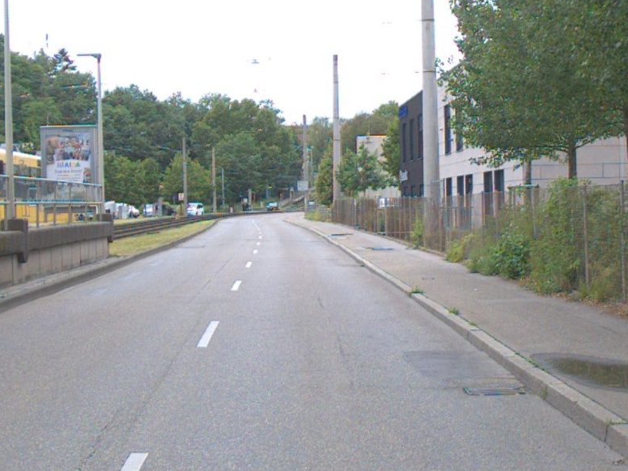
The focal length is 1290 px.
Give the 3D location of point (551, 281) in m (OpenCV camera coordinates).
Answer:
(3.79, 0.70, 20.59)

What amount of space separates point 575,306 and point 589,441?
9142mm

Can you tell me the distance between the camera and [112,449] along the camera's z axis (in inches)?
319

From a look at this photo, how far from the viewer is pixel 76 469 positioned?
734 cm

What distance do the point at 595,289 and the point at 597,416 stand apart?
951 cm

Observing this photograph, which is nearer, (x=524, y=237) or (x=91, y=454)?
(x=91, y=454)

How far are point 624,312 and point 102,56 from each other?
2024 centimetres

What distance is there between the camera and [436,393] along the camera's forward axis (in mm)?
10814

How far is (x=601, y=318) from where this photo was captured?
51.0 feet

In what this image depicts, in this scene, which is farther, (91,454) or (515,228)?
(515,228)

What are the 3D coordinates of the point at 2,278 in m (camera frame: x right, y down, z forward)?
(-4.96, 0.64, 20.57)

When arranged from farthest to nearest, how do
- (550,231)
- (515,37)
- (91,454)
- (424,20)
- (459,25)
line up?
(424,20) > (459,25) > (515,37) > (550,231) > (91,454)

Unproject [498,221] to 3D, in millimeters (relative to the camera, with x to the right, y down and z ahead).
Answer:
(3915, -291, 27335)

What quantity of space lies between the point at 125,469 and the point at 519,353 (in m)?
6.00

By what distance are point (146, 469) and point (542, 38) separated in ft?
44.7

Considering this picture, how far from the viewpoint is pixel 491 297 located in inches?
782

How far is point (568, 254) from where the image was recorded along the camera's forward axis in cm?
2009

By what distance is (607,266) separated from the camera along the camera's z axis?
18171mm

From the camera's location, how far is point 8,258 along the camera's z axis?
21014 mm

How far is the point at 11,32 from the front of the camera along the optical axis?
871 inches

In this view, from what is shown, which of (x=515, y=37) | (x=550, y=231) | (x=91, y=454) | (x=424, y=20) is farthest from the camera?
(x=424, y=20)

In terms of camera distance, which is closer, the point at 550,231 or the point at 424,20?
the point at 550,231

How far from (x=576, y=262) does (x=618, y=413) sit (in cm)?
1110
